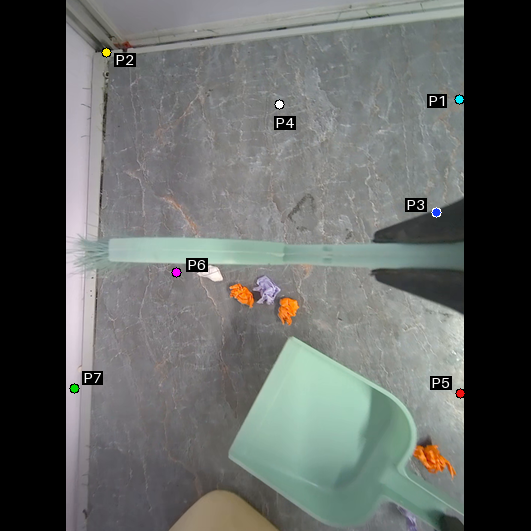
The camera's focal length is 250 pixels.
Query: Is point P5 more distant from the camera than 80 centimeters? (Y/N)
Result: N
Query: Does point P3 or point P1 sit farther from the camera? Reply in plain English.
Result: Point P1, by depth.
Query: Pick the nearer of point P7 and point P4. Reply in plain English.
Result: Point P4 is closer to the camera.
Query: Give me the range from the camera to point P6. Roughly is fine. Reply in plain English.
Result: Its depth is about 37 centimeters.
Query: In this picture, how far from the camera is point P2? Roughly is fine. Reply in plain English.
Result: I'd estimate 40 centimeters.
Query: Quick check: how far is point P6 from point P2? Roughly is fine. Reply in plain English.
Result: Roughly 39 centimeters.
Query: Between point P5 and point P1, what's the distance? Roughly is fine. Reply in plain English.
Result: That's roughly 35 centimeters.
